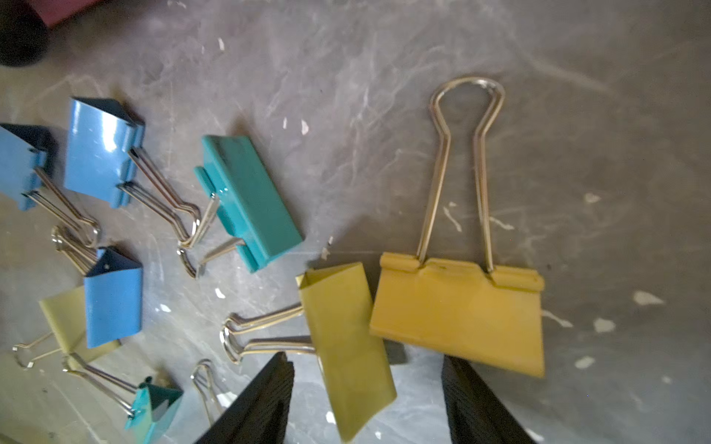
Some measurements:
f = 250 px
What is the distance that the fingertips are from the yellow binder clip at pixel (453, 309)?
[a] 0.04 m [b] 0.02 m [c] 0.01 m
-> a
